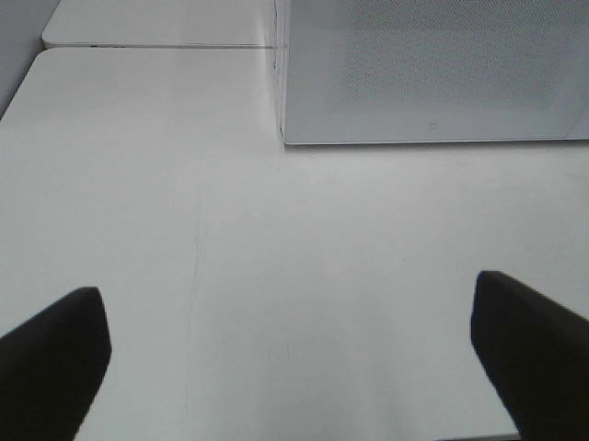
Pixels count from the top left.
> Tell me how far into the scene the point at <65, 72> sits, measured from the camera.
0.626 meters
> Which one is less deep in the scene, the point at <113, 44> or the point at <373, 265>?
the point at <373, 265>
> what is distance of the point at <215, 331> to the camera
0.386 meters
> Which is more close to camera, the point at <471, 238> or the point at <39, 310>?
the point at <39, 310>
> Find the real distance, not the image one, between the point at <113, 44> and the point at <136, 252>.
0.387 meters
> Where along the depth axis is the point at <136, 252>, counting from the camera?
0.435 meters
